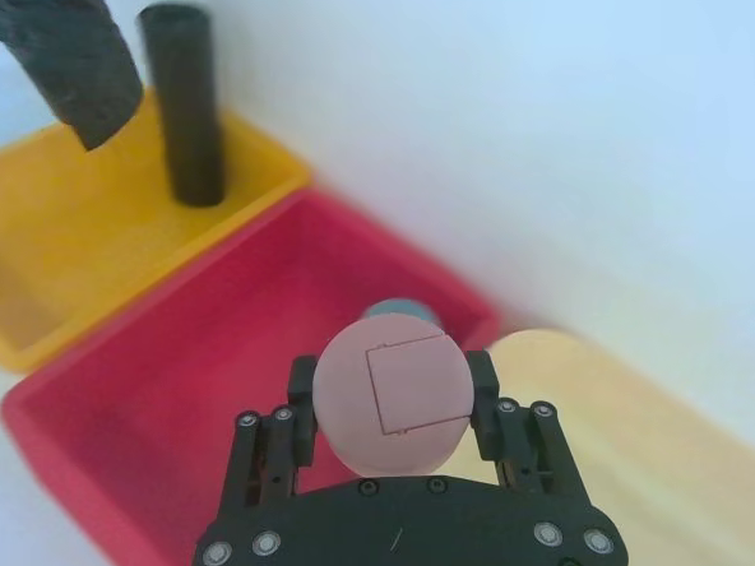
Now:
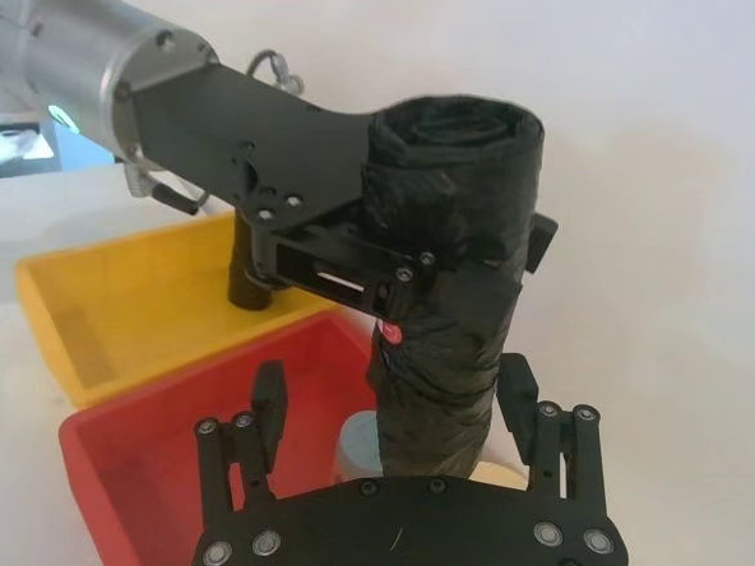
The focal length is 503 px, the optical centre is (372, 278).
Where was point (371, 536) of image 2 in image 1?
on the gripper
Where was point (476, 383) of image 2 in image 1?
moved
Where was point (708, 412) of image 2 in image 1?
out of view
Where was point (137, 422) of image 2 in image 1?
[101, 374]
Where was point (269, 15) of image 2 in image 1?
out of view
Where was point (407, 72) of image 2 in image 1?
out of view
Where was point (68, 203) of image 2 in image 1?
out of view
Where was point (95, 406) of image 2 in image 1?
[38, 369]
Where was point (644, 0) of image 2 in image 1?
out of view
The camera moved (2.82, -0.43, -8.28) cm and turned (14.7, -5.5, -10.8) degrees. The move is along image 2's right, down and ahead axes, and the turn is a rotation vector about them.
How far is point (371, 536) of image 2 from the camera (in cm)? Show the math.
In image 1: it moves with the camera, so can't triangulate
Estimated depth ≈ 9.9 cm
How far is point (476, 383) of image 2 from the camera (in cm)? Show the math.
In image 1: it moved, so can't triangulate
Estimated depth ≈ 16.6 cm
